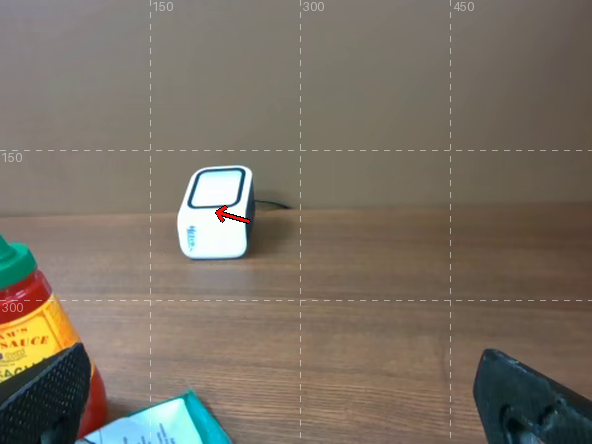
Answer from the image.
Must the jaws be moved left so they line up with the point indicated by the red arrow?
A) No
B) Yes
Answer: B)
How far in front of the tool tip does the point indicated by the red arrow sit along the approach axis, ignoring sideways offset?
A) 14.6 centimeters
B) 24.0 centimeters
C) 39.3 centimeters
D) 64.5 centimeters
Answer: C)
